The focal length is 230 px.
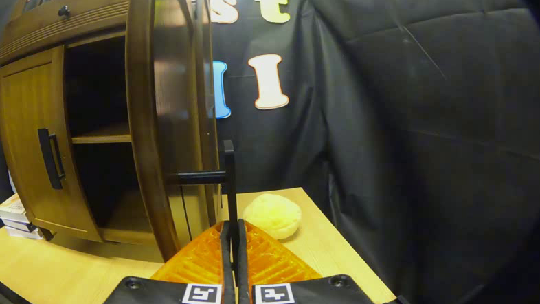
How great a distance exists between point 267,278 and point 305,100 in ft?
1.506

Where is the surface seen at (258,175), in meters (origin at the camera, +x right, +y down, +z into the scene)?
(-0.024, 0.057, 0.480)

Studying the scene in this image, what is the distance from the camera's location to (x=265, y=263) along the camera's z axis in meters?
0.094

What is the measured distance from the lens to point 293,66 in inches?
18.69

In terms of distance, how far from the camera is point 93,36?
9.4 cm

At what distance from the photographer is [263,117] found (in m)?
0.469

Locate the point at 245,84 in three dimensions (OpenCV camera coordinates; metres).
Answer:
(-0.049, -0.162, 0.448)

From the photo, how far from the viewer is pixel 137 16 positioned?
0.247ft

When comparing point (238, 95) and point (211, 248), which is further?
point (238, 95)

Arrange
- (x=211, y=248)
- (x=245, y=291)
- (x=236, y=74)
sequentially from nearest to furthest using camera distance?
1. (x=245, y=291)
2. (x=211, y=248)
3. (x=236, y=74)

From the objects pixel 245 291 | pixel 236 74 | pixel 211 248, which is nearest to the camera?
pixel 245 291

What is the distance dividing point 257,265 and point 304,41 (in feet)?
1.749

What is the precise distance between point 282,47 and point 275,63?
5.1 cm

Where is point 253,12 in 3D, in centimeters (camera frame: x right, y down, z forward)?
(-2.6, -37.6, 43.1)

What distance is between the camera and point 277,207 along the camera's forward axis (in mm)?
208

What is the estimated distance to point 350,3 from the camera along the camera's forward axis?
0.309 metres

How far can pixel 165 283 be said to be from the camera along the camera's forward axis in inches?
2.46

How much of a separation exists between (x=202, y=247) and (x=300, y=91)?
45.2 cm

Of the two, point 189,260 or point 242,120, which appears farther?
point 242,120

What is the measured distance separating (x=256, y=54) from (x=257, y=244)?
0.451 meters

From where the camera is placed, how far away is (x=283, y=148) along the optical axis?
19.22 inches

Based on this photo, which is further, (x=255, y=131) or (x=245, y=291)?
(x=255, y=131)

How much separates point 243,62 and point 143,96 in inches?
15.80
